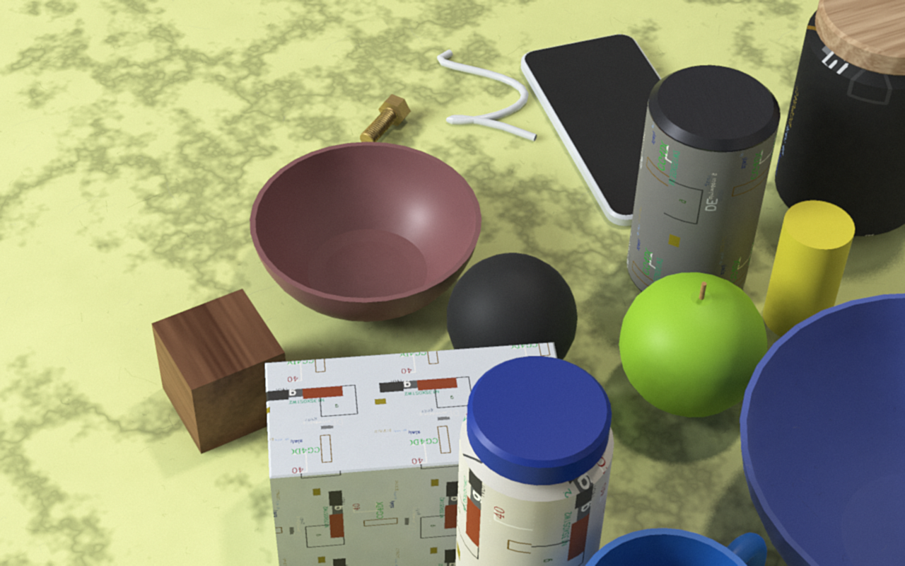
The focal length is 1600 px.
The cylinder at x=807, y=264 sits 814 millimeters from the camera.
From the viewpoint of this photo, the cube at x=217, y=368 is 770 millimeters away.
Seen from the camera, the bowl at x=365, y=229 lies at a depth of 901 millimeters.
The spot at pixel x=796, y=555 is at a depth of 678 millimeters.
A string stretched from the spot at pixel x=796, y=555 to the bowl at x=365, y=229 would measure 330 millimeters.
